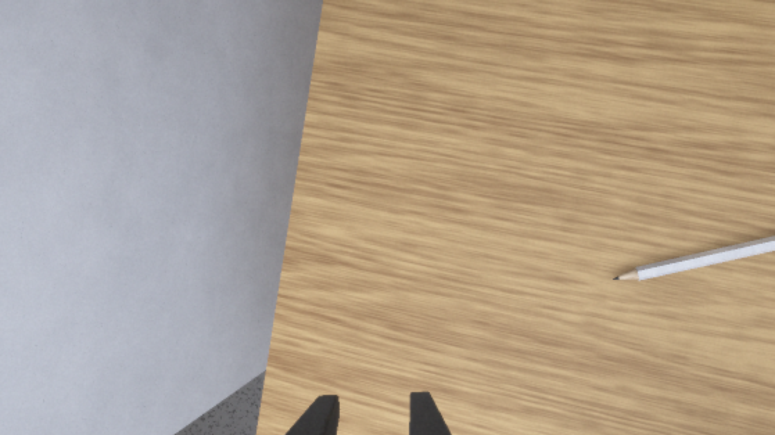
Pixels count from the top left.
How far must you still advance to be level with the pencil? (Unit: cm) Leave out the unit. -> 21.7
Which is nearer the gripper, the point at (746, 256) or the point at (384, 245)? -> point at (384, 245)
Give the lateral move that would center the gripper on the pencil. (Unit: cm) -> 20.4 right
